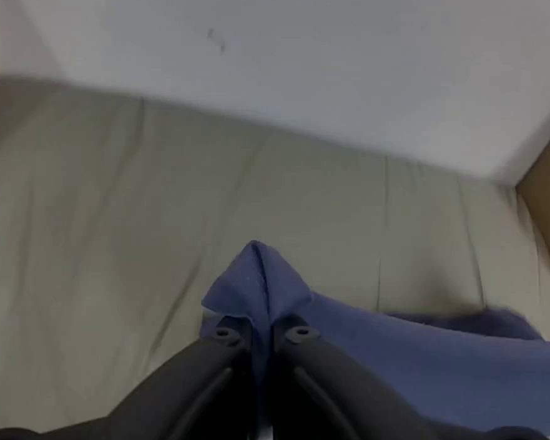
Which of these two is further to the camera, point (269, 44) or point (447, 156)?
point (447, 156)

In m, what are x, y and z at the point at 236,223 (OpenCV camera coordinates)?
(-0.061, 0.006, 0.565)

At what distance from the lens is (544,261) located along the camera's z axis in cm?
72.0

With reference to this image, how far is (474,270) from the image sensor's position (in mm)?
635

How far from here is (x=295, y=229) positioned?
590mm

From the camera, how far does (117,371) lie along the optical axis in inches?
14.34

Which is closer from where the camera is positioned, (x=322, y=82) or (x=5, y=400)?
(x=5, y=400)

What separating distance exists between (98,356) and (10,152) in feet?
1.382

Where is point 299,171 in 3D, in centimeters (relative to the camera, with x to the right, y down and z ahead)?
(4.9, -9.5, 69.9)

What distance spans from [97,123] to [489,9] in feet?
2.819

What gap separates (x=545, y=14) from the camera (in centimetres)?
55.4

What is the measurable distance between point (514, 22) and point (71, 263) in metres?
0.952

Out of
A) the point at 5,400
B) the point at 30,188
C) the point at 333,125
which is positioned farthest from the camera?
the point at 333,125

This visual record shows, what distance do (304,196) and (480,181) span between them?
567 millimetres

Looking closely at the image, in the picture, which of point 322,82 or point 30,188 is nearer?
point 30,188

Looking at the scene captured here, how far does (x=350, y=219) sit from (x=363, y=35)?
37.3 cm

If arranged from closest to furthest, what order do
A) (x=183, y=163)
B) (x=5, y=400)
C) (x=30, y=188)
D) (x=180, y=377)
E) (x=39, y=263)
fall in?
(x=180, y=377) → (x=5, y=400) → (x=39, y=263) → (x=30, y=188) → (x=183, y=163)

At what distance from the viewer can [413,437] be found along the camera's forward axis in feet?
0.186

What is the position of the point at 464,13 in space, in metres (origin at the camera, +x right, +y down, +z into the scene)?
(0.401, -0.412, 0.584)

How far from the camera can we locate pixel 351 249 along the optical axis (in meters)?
0.592

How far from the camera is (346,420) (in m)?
0.066

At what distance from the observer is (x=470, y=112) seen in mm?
759

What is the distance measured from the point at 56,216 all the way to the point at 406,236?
23.82 inches
